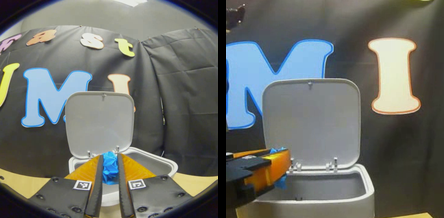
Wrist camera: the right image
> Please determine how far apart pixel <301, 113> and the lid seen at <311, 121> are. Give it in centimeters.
Measured in 3D, the distance from pixel <301, 113> to the lid seen at <311, 121> is 2.8 cm.
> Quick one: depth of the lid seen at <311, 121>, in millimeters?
The lid seen at <311, 121> has a depth from the camera of 435 mm.
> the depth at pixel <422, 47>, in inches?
The camera is separated from pixel <422, 47> by 27.6 in.
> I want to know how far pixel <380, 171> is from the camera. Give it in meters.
Measured from the camera, pixel <380, 171> is 0.664 m away.
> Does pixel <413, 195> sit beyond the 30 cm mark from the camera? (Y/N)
Y.
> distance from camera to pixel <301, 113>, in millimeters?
The z-distance from the camera to pixel <301, 113> is 432 mm.
